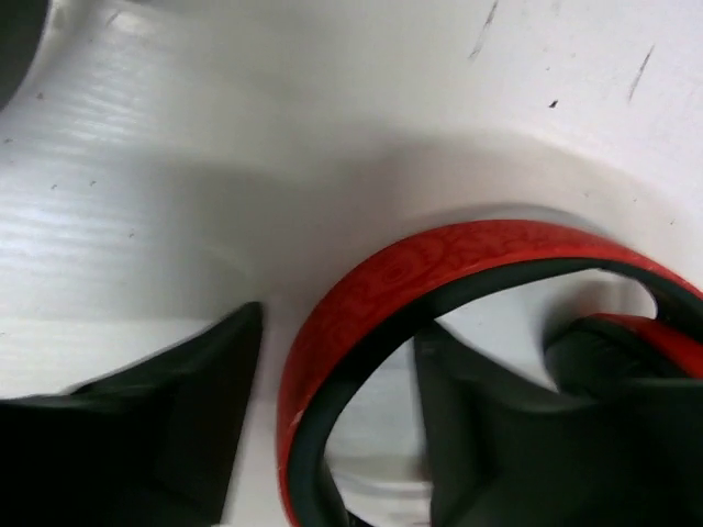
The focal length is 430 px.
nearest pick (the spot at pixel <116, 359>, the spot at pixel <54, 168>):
spot at pixel <54, 168>
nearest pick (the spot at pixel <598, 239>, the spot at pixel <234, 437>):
spot at pixel <234, 437>
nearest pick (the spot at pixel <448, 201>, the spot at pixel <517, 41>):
spot at pixel <517, 41>
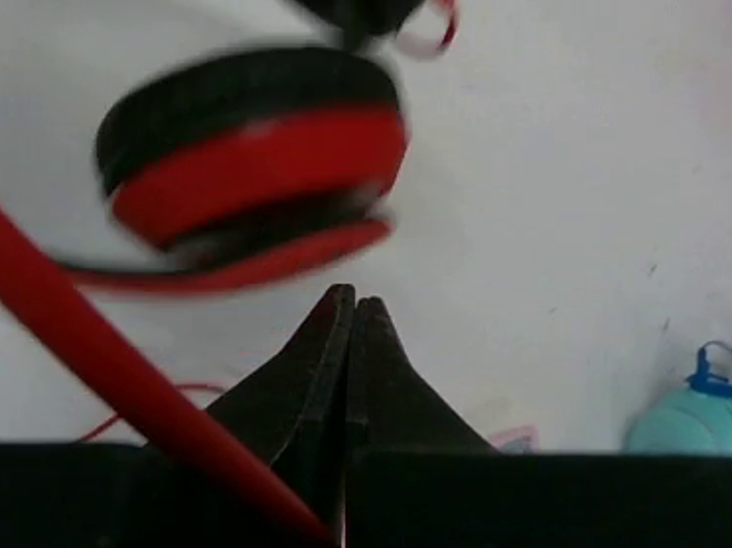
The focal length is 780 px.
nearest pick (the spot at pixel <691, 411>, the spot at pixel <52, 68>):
spot at pixel <52, 68>
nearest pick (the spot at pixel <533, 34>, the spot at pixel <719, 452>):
spot at pixel <719, 452>
